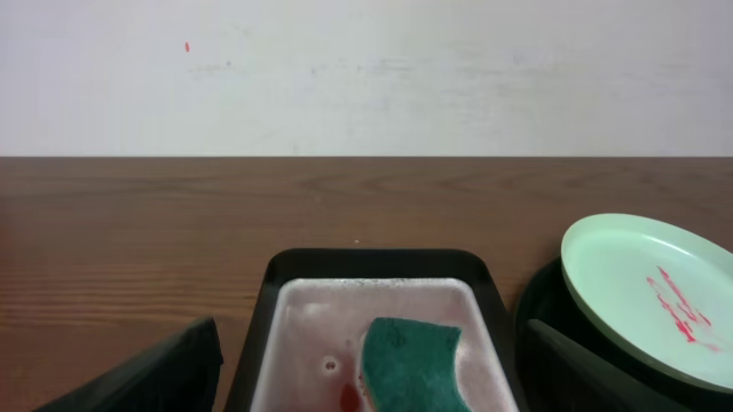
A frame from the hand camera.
Input: how much left or right till im lined up with the plate near (647, 274)
Use a full sentence.
Output: The side-to-side move that centers the gripper on the plate near (647, 274) is 25.9 cm right.
Input: how much left or right till im lined up with the green sponge
Use a full sentence.
Output: The side-to-side move that centers the gripper on the green sponge is 2.6 cm right.
Input: What distance along the pointing axis separates the jaws from the plate near (647, 274)? Use a full sentence.
Output: The approach depth from the fingertips to the plate near (647, 274) is about 21.1 cm.
Input: In the camera's picture, would you move the gripper up or down to point at the green sponge? Use a full sentence.
Output: Seen from the hand camera, aiming at the green sponge calls for a shift down.
Input: Is the green sponge beyond where the jaws end up after a 7 cm advance along their pointing direction?
Output: yes
